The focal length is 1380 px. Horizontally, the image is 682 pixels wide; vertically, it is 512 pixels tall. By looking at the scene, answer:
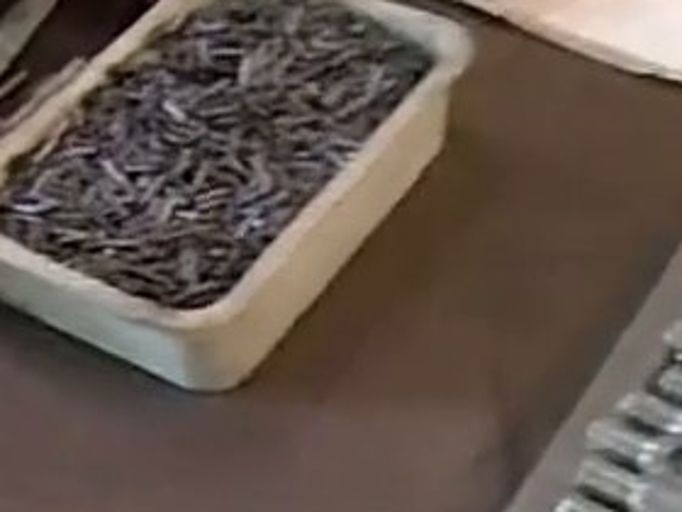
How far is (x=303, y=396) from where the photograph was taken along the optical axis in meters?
0.446

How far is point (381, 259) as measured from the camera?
1.577ft

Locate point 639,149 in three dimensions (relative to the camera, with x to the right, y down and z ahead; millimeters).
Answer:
(109, -39, 511)

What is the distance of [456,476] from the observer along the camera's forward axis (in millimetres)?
427

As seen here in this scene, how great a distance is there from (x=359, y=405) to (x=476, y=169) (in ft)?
0.365

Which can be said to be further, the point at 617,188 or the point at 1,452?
the point at 617,188

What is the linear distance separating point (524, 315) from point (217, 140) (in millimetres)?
119

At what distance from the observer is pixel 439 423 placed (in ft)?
1.451

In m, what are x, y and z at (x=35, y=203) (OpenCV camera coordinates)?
(-0.103, -0.017, 0.460)

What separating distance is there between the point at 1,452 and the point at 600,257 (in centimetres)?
21.1

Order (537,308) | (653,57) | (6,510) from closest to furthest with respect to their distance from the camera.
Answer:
1. (6,510)
2. (537,308)
3. (653,57)

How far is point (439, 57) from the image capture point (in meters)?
0.495

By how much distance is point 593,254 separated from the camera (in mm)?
482

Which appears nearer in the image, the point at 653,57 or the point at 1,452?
the point at 1,452

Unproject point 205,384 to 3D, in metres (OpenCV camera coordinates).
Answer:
(-0.043, 0.040, 0.436)

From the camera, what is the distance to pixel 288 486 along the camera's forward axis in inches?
16.71

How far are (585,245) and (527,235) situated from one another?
0.066 ft

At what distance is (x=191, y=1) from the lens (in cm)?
53.4

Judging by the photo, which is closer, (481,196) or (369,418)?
(369,418)

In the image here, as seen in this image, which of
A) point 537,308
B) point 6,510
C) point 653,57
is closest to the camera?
point 6,510

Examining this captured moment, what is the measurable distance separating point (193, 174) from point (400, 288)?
8.0 cm

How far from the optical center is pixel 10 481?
1.391ft

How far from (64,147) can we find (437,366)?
150mm
